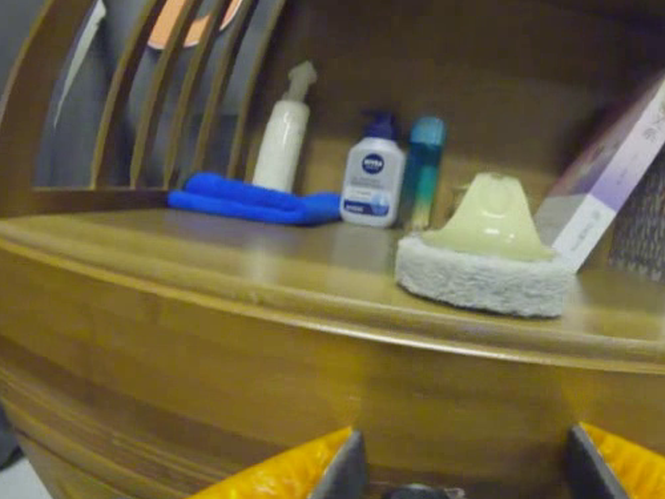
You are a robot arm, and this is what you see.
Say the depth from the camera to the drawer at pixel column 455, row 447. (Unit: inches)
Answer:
Approximately 5.1in.
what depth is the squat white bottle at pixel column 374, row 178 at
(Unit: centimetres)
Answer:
About 43.7cm from the camera.
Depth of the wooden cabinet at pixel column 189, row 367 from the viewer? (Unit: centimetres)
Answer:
Close to 15.6cm.
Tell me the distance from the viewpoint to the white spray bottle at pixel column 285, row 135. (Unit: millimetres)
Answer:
About 452mm.
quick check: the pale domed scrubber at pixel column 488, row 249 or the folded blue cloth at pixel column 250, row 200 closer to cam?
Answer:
Should be the pale domed scrubber.
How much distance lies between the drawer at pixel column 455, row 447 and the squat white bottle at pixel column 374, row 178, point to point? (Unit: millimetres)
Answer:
About 347mm, straight-line.
